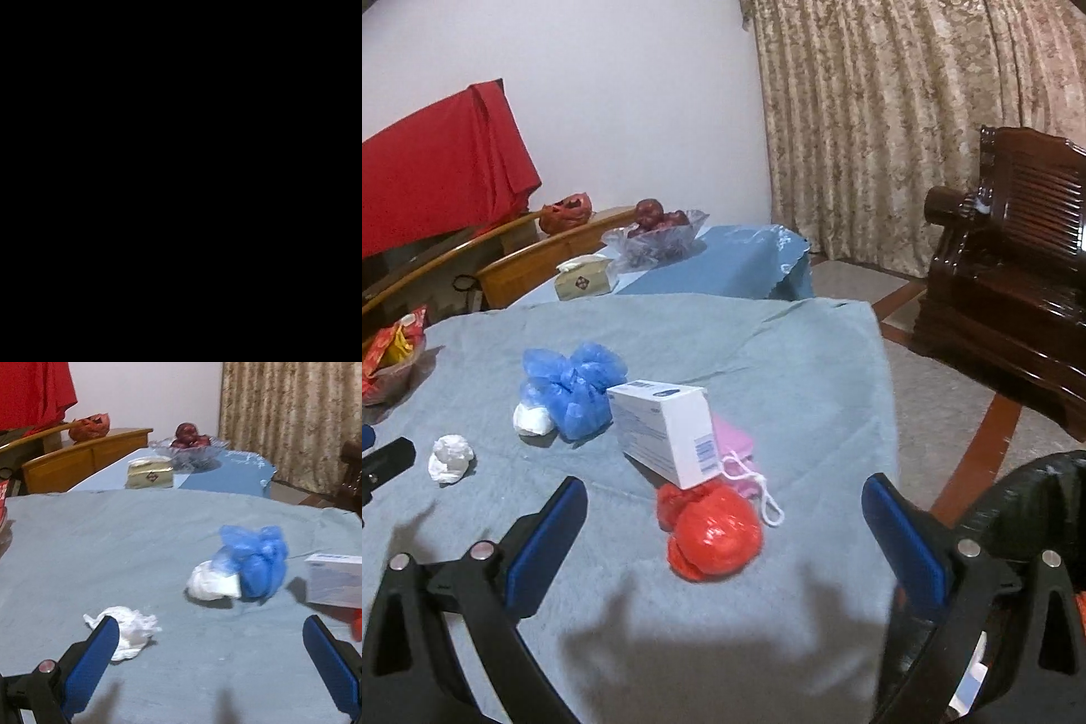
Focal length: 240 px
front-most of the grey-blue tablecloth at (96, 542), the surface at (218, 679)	the surface at (218, 679)
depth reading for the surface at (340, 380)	1284 millimeters
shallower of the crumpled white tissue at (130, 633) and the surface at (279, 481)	the crumpled white tissue at (130, 633)
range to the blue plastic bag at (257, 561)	249 millimeters
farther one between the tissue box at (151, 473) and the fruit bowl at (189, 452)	the fruit bowl
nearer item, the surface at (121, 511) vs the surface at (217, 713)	the surface at (217, 713)
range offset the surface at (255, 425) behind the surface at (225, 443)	1334 millimeters
